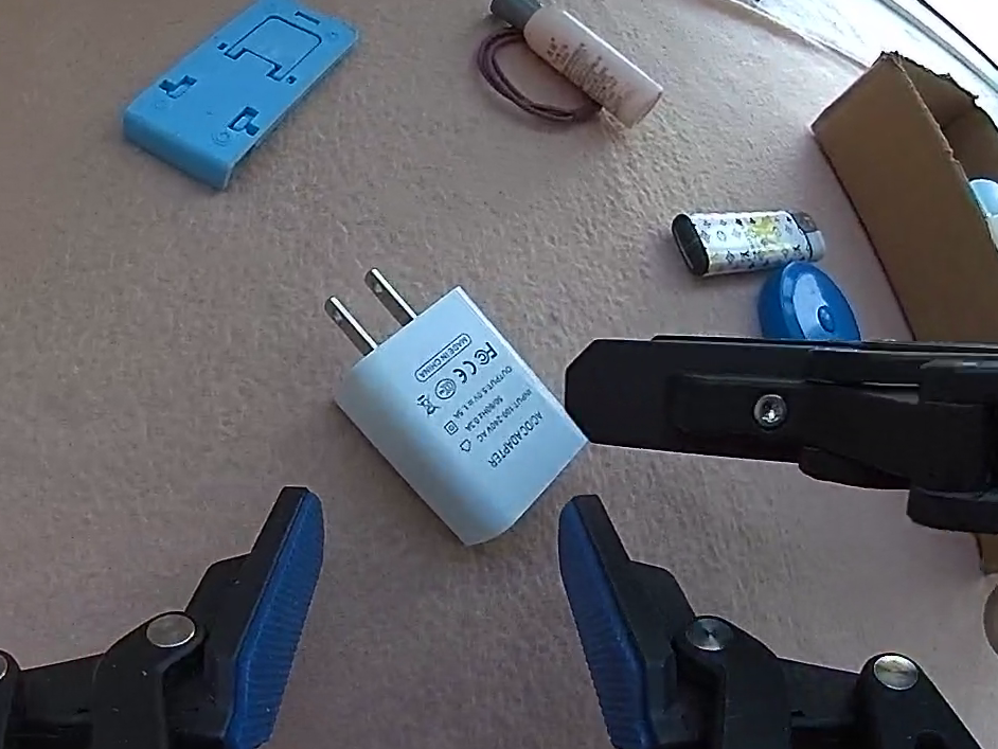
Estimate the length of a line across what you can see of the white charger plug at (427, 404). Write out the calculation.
Real size ≈ 3.6 cm
Endpoints: (377, 448), (504, 339)
Size in pixels = √((504 − 377)² + (448 − 339)²) = 167 px
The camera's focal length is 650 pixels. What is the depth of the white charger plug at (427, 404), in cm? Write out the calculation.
Depth = focal length × real size / size in pixels = 650 × 3.6 / 167 = 14.0 cm
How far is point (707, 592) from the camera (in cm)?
16.1
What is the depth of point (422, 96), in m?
0.198
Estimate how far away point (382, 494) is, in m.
0.143
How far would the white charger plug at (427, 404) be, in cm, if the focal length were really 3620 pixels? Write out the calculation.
Depth = focal length × real size / size in pixels = 3620 × 3.6 / 167 = 78.0 cm
